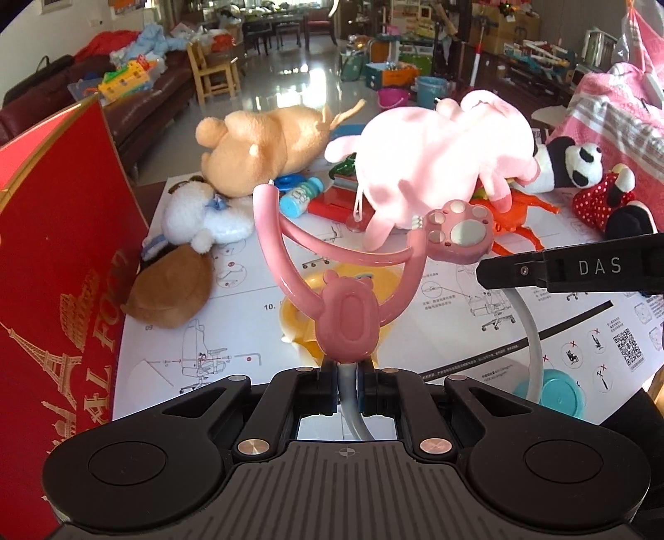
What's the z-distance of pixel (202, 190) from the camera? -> 31.6 cm.
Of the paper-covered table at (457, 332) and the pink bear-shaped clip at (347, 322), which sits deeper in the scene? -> The paper-covered table.
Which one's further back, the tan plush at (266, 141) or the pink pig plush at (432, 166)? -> The tan plush.
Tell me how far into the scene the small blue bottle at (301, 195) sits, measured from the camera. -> 36.0 cm.
